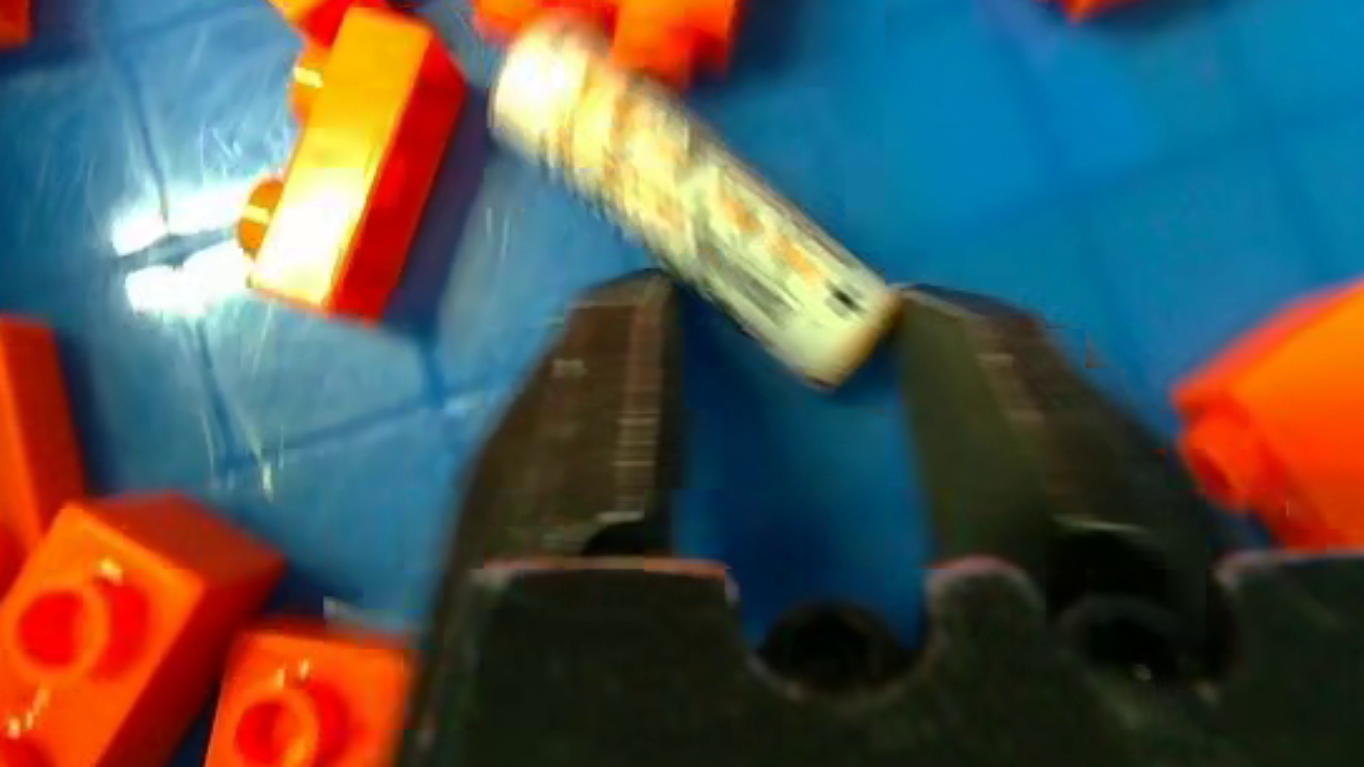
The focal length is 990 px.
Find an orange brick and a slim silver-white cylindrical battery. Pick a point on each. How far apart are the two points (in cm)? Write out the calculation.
Orange brick: pixel (314, 695), depth ≈ 8.9 cm
Slim silver-white cylindrical battery: pixel (600, 124), depth ≈ 9.9 cm
Gap across the image ≈ 5.9 cm
Depth gap = 9.9 − 8.9 = 1.0 cm
Straight-line distance = √(gap across the image² + depth gap²) = √(5.9² + 1.0²) = 6.0 cm
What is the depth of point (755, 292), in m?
0.10
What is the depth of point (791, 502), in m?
0.10
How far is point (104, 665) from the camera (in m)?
0.08
